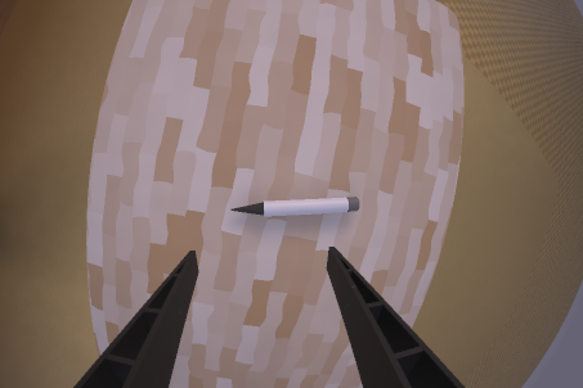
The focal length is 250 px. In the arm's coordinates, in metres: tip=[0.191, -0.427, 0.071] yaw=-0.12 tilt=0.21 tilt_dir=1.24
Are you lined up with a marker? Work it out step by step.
Marker: pixel (301, 207)
Going straight down, the gripper lands at: (259, 237)
Error right in the image ≈ 0.033 m
Error up in the image ≈ 0.025 m
Image right, in the arm's axes = (cos(yaw), sin(yaw)) = (cos(-0.12), sin(-0.12)) = (0.993, -0.120)
Image up, in the arm's axes = (-sin(yaw), cos(yaw)) = (0.120, 0.993)
Move = error right · image right + error up · image up = 0.033 · (0.993, -0.120) + 0.025 · (0.120, 0.993) = (0.036, 0.021) m
Target = tip + move = (0.191, -0.427) + (0.036, 0.021) = (0.227, -0.406) m
Distance to move = √(0.036² + 0.021²) = 0.042 m
Lined up (within 0.02 m)? 0.042 ≥ 0.02, so no
